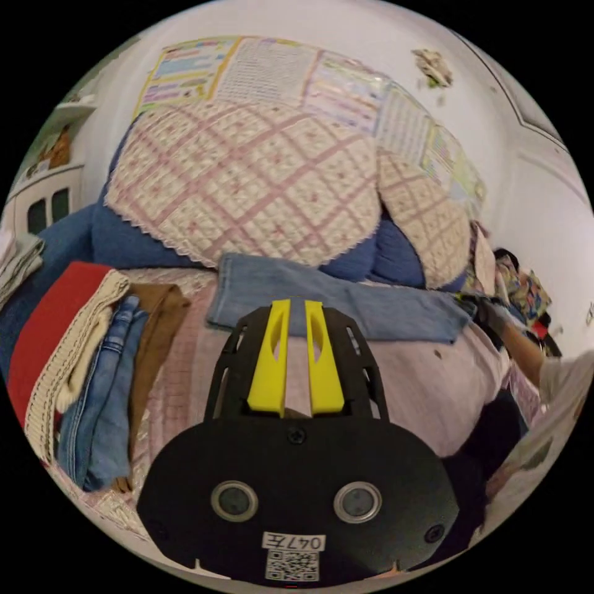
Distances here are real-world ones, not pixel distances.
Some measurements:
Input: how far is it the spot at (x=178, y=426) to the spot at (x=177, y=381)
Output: approx. 8.2 cm
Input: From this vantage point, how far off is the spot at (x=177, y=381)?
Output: approx. 24.8 cm
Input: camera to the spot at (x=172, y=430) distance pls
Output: approx. 18.2 cm
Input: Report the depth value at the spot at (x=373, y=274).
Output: approx. 81.2 cm
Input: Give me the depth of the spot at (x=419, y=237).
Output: approx. 73.0 cm
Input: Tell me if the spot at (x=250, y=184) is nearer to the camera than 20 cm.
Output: no
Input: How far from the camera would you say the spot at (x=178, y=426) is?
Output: approx. 19.1 cm
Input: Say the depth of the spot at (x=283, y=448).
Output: approx. 4.3 cm
